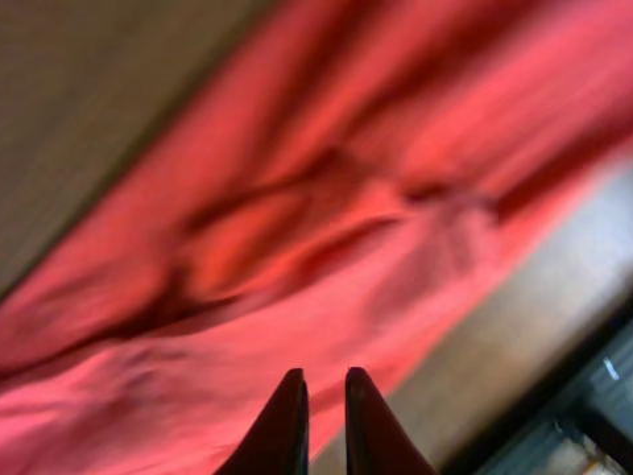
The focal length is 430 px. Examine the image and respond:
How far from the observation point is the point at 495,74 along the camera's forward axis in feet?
0.713

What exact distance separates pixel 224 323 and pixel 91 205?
3.26 inches

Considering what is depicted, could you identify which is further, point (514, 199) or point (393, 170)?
point (514, 199)

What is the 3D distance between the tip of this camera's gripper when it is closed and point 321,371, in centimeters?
16.1

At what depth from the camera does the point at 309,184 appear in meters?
0.210

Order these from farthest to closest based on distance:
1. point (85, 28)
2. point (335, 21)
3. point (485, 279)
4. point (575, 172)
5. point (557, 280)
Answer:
1. point (557, 280)
2. point (485, 279)
3. point (575, 172)
4. point (335, 21)
5. point (85, 28)

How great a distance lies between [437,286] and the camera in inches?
9.66

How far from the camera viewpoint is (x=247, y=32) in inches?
7.35

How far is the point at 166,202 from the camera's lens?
202 millimetres

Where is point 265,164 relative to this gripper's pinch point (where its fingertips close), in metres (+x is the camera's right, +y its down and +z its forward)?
(-0.026, -0.069, 0.111)

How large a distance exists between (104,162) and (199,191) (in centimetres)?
4.2

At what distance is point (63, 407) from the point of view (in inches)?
8.31

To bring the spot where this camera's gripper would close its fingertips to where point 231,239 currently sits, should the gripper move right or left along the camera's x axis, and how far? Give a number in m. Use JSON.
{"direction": "left", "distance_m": 0.043}

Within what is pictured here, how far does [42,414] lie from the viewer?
20.9cm

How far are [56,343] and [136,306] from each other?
0.040 metres

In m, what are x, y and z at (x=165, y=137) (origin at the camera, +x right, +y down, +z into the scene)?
(-0.067, -0.045, 0.193)

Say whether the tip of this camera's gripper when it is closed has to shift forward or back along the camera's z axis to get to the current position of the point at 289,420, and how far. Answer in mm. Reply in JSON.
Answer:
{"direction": "back", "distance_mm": 26}

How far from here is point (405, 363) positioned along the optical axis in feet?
0.924

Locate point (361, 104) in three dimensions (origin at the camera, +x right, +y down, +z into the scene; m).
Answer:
(0.022, -0.064, 0.206)

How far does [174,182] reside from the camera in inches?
7.89

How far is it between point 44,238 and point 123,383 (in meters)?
0.080

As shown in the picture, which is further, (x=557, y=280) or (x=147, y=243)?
(x=557, y=280)

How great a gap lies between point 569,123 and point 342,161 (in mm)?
138

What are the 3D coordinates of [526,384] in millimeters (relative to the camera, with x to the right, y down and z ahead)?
(169, 118, 335)

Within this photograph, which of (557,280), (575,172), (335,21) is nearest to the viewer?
(335,21)

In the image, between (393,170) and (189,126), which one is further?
(393,170)
